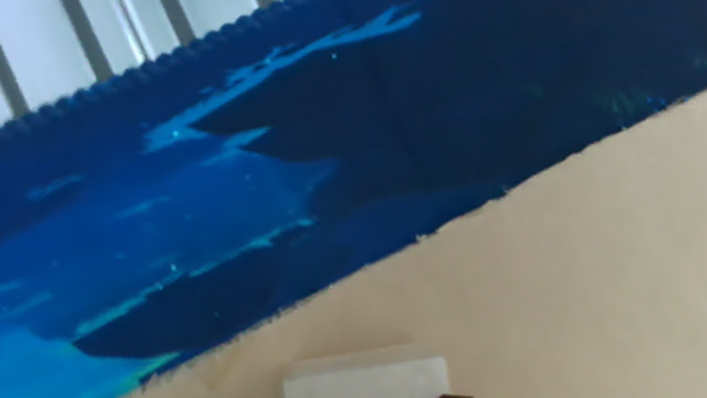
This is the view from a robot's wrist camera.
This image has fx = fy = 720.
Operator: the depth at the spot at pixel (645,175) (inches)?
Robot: 13.1 in.
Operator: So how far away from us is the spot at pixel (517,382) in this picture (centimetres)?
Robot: The depth is 31.9 cm.
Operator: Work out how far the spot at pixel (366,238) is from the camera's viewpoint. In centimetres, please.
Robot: 32.6 cm or so.
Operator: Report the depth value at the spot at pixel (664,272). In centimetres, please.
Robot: Looks like 32.8 cm.
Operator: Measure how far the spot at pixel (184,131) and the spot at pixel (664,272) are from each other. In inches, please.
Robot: Estimated: 9.0 in.
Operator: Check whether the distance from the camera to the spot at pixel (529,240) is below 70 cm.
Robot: Yes.
